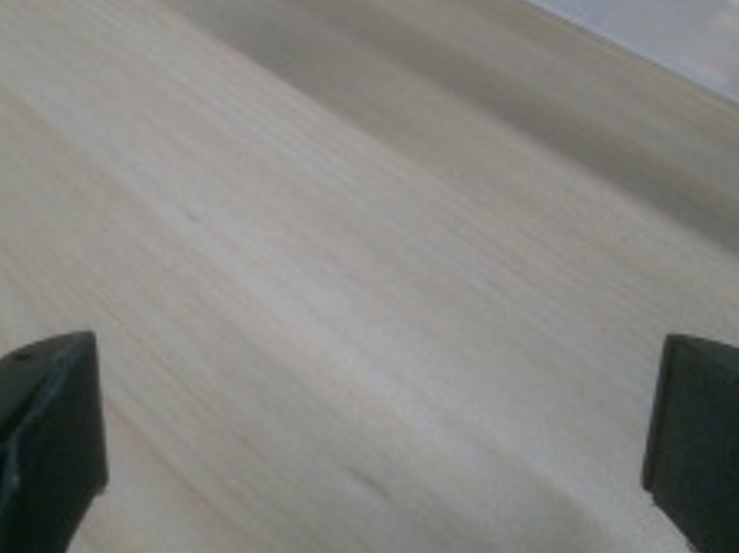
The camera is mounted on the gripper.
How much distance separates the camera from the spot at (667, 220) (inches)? The depth is 6.1in.
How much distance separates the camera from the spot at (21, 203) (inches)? The depth is 6.4in.
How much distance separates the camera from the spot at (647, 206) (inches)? The depth is 6.2in.
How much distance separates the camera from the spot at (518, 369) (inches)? The depth is 5.5in.
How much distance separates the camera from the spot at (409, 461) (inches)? The depth is 5.1in.
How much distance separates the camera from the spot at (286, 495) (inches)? The depth is 5.0in.
